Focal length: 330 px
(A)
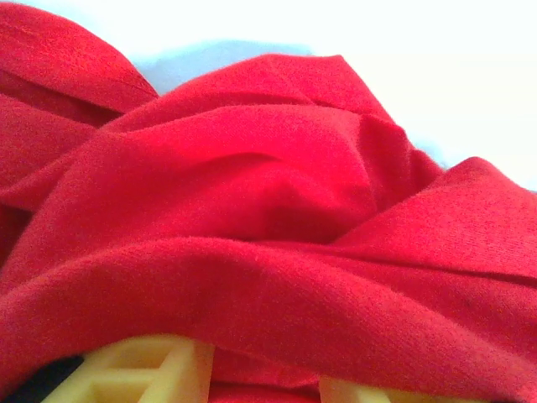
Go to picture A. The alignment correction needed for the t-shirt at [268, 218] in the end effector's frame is 0 cm to the right and 2 cm up.
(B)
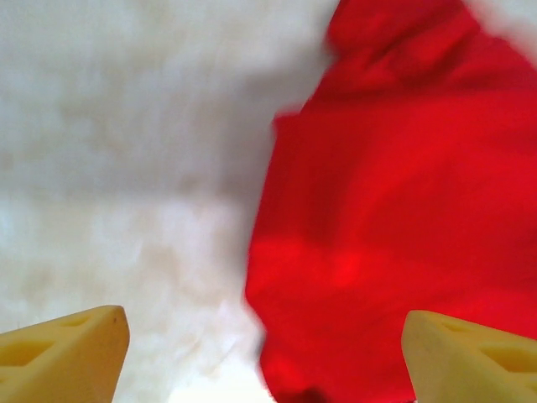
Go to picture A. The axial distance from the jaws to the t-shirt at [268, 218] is 3 cm.
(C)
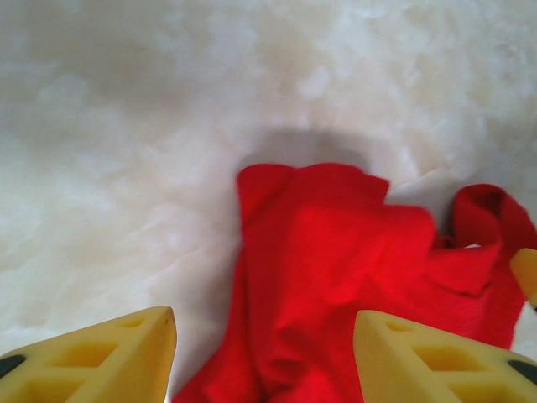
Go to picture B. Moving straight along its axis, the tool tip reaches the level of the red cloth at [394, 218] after 9 cm.
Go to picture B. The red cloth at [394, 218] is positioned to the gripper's right.
